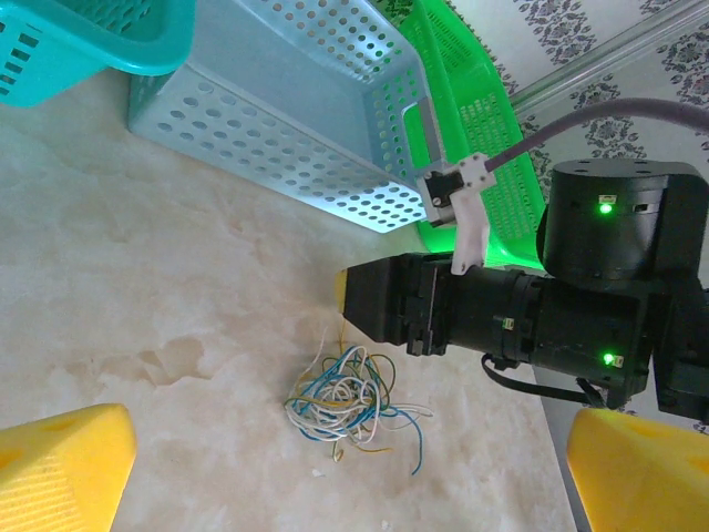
Ignoring sideways offset, the teal basket seen at (153, 43) is ahead of the fingertips along the gripper's axis by thirteen centimetres.
To line the gripper up with the teal basket seen at (153, 43), it should move eight centimetres left and eight centimetres up.
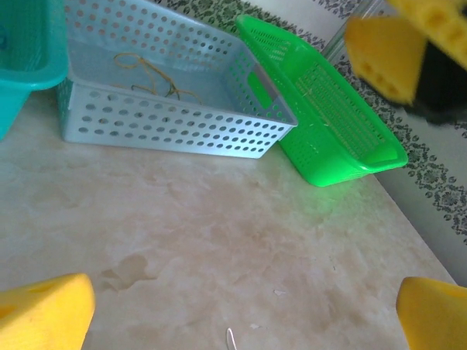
Ignoring sideways offset, the teal basket seen at (33, 39) is ahead of the fingertips along the gripper's axis by twenty-one centimetres.
To line the gripper up with the teal basket seen at (33, 39), it should move eighteen centimetres left and seven centimetres up.
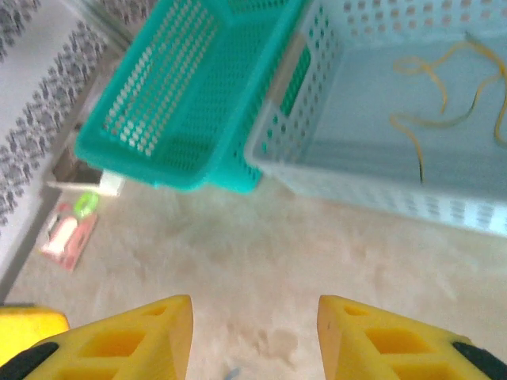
Ignoring sideways offset, the teal perforated plastic basket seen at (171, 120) is ahead of the fingertips along the gripper's axis by forty-one centimetres.
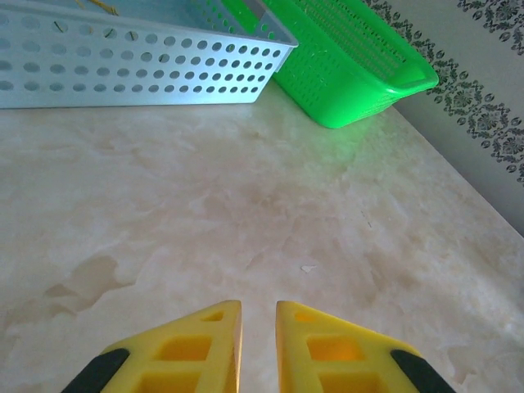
Ignoring sideways offset, the green basket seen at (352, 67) is ahead of the fingertips along the gripper's axis by twenty-nine centimetres.
